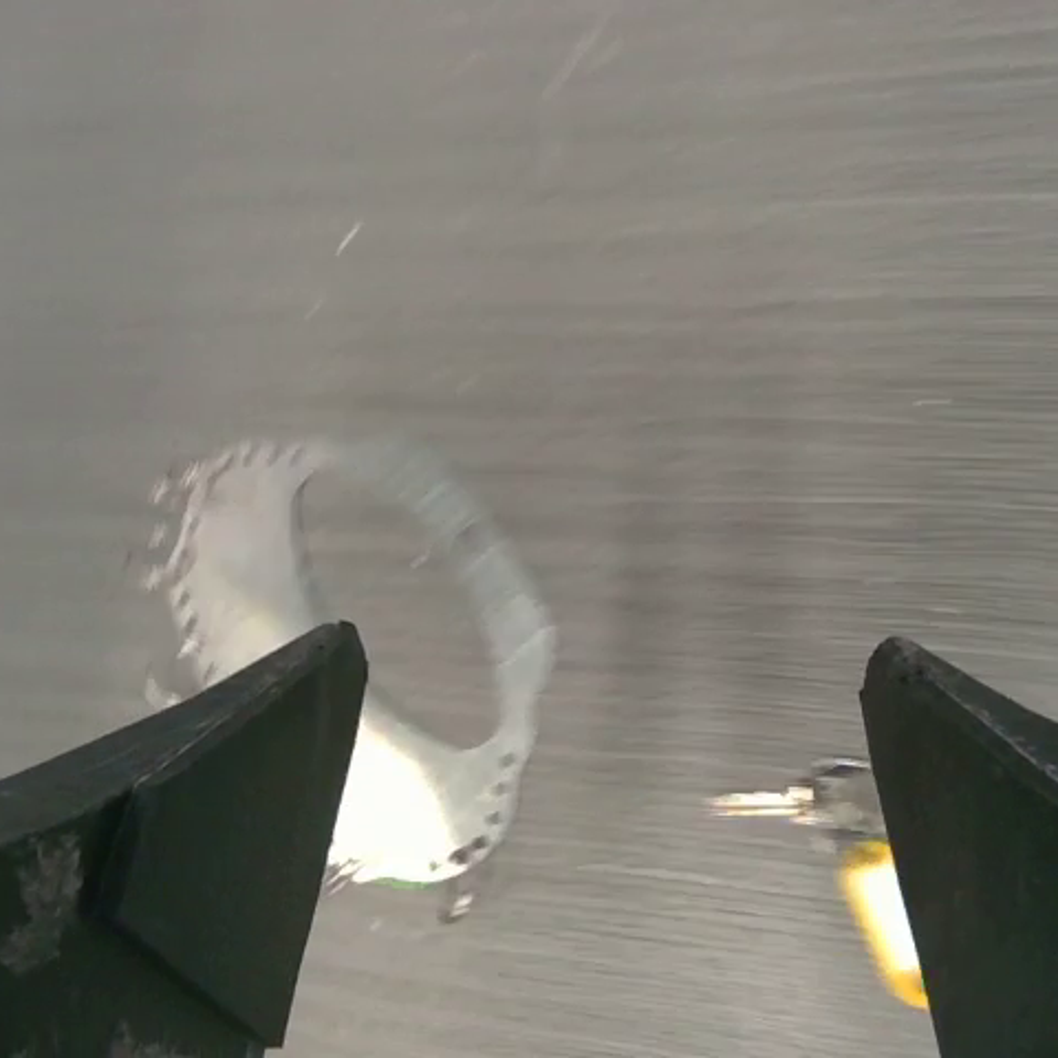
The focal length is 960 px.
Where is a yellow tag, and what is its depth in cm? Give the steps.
Position in the image: (869, 880)
Opposite edges: (859, 846), (899, 999)
Apparent span = √((899 − 859)² + (999 − 846)²) = 158 px
Real span ≈ 4.5 cm
Distance from the camera = focal length × real span ÷ apparent span = 960 × 4.5 ÷ 158 = 27.3 cm
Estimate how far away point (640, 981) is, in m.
0.295
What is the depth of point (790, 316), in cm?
31.0
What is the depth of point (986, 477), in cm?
28.9
